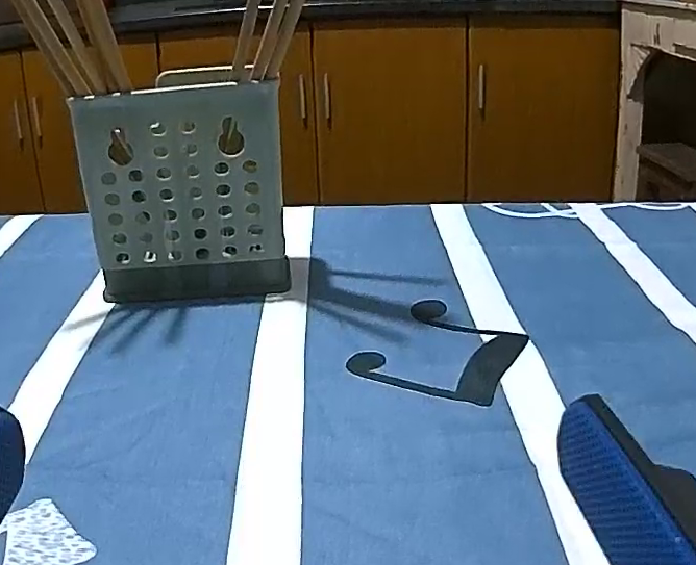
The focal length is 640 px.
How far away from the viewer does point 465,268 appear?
0.460 m

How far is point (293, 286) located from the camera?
17.33 inches

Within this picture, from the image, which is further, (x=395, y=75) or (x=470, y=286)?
(x=395, y=75)

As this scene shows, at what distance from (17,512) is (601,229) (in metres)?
0.477

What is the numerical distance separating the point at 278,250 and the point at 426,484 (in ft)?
0.670

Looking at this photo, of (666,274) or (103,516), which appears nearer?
(103,516)

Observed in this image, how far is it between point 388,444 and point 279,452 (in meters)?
0.050

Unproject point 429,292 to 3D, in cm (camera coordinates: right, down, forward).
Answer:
(5.5, 0.7, 42.8)

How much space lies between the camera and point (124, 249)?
40.8cm

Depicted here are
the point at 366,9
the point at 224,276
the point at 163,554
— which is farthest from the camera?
the point at 366,9

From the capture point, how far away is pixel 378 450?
11.48 inches

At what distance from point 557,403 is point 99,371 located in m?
0.250

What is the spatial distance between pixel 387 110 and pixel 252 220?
1207 millimetres

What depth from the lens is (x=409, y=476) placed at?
0.907ft

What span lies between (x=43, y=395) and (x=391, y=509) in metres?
0.198

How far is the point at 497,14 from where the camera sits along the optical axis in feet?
4.713

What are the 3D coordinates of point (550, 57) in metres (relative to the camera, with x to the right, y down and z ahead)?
(0.515, -0.549, 1.484)

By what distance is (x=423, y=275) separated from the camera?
17.84 inches

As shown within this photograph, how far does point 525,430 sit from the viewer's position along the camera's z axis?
30.0 centimetres

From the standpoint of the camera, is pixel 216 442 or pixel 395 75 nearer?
pixel 216 442

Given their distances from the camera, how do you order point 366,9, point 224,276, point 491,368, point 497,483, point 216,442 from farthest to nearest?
1. point 366,9
2. point 224,276
3. point 491,368
4. point 216,442
5. point 497,483

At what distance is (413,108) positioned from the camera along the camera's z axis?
5.061 ft

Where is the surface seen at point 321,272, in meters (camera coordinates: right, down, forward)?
(-0.019, -0.007, 0.462)
